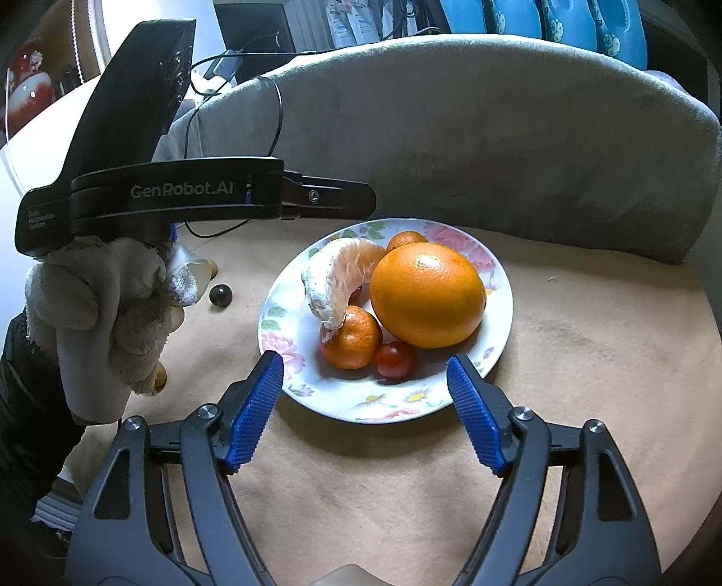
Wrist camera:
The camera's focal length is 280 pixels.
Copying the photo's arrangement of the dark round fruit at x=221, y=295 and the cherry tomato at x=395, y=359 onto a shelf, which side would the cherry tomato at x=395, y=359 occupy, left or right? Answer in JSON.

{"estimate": "right"}

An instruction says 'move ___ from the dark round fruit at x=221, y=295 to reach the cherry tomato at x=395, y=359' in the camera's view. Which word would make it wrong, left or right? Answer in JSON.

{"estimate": "left"}

